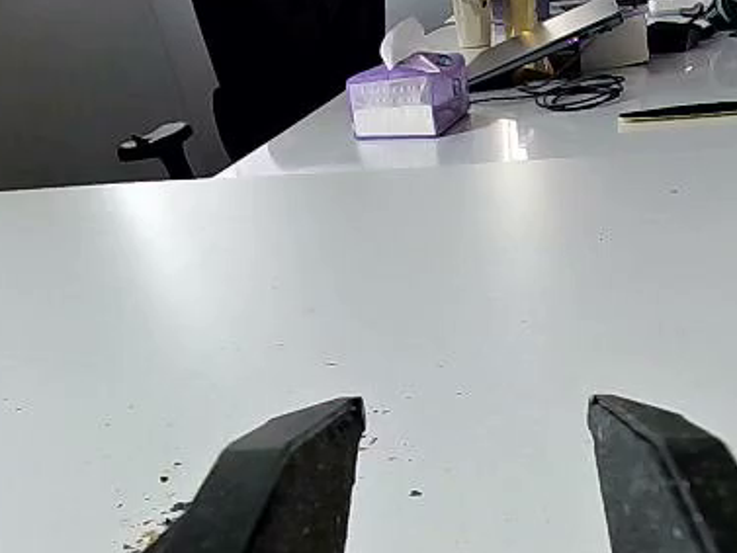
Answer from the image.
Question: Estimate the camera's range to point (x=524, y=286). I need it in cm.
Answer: I'd say 32.1 centimetres.

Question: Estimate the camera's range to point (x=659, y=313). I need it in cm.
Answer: I'd say 27.2 centimetres.

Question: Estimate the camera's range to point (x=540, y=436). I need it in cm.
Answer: I'd say 21.2 centimetres.

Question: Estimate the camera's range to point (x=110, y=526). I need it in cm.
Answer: I'd say 21.7 centimetres.

